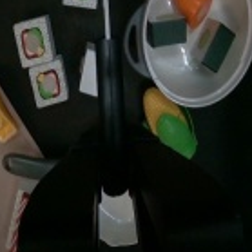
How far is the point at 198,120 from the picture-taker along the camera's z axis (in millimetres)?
371

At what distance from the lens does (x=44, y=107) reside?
340 millimetres

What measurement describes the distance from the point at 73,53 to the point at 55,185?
0.253 metres

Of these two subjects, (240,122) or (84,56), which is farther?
(240,122)

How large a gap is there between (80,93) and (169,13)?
0.406 ft

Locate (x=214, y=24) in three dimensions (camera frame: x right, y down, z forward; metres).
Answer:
(0.096, -0.083, 0.315)

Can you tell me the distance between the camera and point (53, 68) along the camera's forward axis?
30.7cm

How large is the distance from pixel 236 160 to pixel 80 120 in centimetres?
21.0

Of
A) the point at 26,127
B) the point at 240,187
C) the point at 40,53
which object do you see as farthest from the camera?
the point at 240,187

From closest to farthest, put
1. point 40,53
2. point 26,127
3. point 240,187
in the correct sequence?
point 40,53, point 26,127, point 240,187

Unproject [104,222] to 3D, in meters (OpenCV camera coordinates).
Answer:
(-0.029, 0.094, 0.381)

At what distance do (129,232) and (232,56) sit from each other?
204 mm

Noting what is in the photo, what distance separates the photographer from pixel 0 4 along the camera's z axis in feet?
0.986

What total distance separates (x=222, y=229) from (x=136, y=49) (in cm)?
22.9

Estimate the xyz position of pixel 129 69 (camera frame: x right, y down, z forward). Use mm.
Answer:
(4, -50, 340)

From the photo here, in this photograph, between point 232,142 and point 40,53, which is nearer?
point 40,53

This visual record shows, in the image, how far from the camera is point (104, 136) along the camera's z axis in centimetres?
11.9

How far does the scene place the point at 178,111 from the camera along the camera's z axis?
1.084 feet

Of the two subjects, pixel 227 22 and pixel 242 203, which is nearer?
pixel 227 22

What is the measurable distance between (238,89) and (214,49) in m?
0.076

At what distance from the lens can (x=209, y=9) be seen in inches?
12.89

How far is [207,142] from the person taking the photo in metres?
0.381

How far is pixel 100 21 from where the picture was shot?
0.320 m
